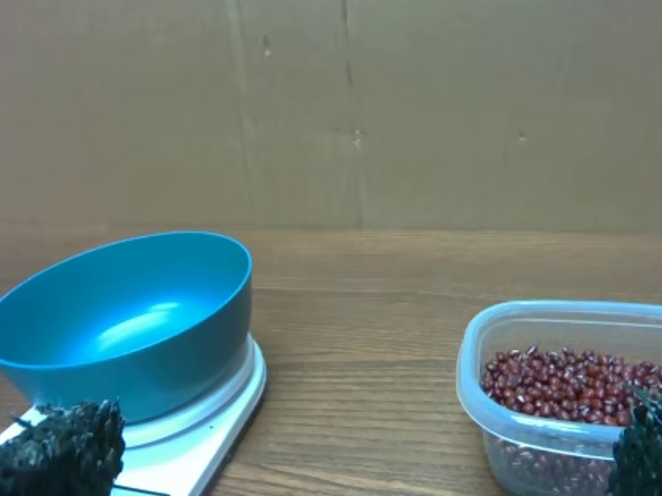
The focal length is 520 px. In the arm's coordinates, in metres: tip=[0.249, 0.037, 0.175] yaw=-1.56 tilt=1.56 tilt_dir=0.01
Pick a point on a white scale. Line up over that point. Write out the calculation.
White scale: at (181, 442)
Spot straight below the gripper: below the image
Offset right in the image ~ -0.132 m
Offset up in the image ~ 0.160 m
Image right, in the arm's axes = (cos(yaw), sin(yaw)) = (cos(-1.56), sin(-1.56)) = (0.011, -1.000)
Image up, in the arm's axes = (-sin(yaw), cos(yaw)) = (1.000, 0.011)
Move = offset right * image right + offset up * image up = -0.132 * (0.011, -1.000) + 0.160 * (1.000, 0.011) = (0.159, 0.134) m
Goal = tip + move = (0.249, 0.037) + (0.159, 0.134) = (0.408, 0.171) m
Distance to move = sqrt(0.159**2 + 0.134**2) = 0.208 m
Lined up to begin with (within 0.02 m)? 0.208 >= 0.02, so no
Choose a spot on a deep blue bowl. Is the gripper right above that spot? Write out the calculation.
Deep blue bowl: at (121, 325)
Spot straight below the gripper: below the image
Offset right in the image ~ -0.211 m
Offset up in the image ~ 0.264 m
Image right, in the arm's axes = (cos(yaw), sin(yaw)) = (cos(-1.56), sin(-1.56)) = (0.011, -1.000)
Image up, in the arm's axes = (-sin(yaw), cos(yaw)) = (1.000, 0.011)
Move = offset right * image right + offset up * image up = -0.211 * (0.011, -1.000) + 0.264 * (1.000, 0.011) = (0.262, 0.214) m
Goal = tip + move = (0.249, 0.037) + (0.262, 0.214) = (0.511, 0.251) m
Distance to move = sqrt(0.262**2 + 0.214**2) = 0.338 m
Lined up (within 0.02 m)? 0.338 >= 0.02, so no
